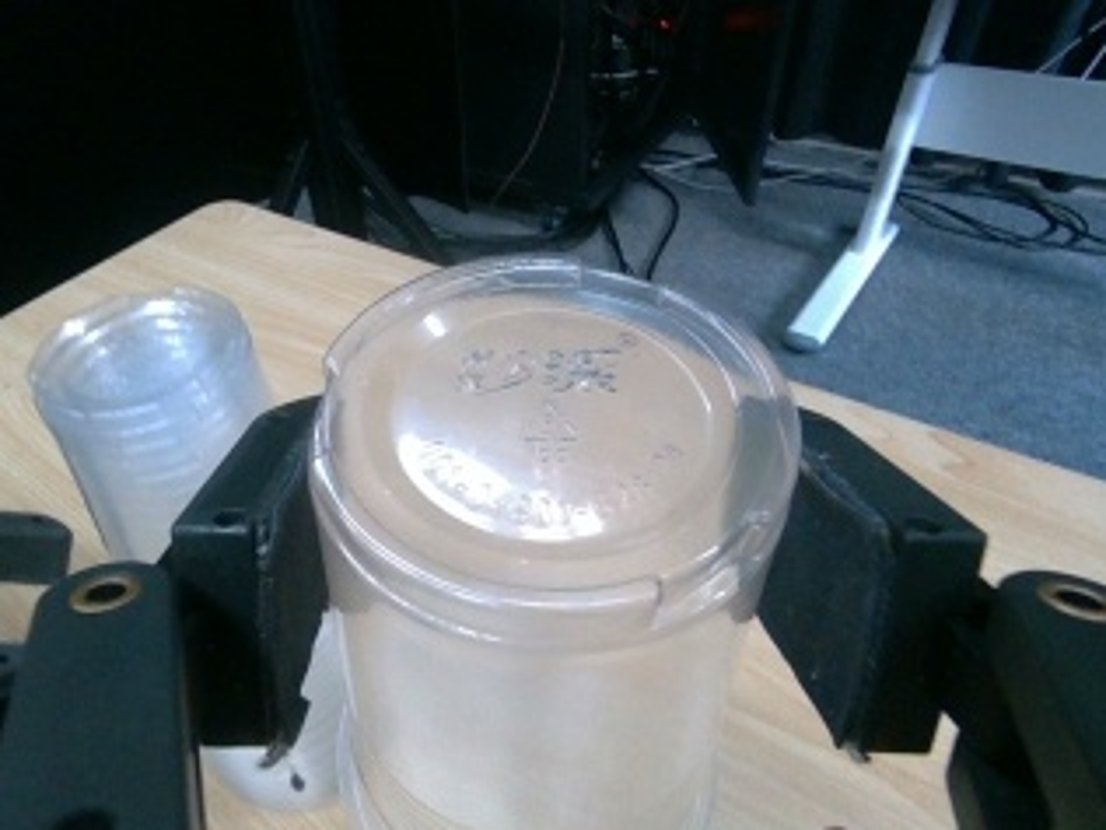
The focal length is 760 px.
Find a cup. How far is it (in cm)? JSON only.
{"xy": [145, 372], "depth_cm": 17.4}
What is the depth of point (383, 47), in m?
1.464
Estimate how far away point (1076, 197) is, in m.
1.688
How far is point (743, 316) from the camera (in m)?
1.494
